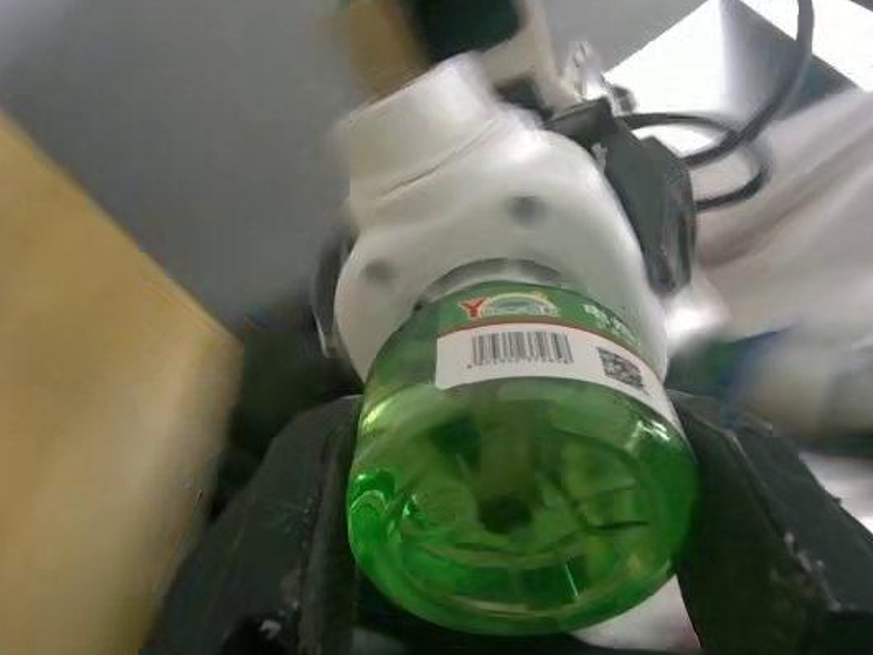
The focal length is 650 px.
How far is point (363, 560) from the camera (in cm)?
7.7
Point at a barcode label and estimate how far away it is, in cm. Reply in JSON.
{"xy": [515, 345], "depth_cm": 7.4}
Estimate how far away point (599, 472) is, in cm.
7.1
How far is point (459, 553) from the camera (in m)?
0.077
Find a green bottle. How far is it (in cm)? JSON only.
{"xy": [523, 482], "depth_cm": 7.2}
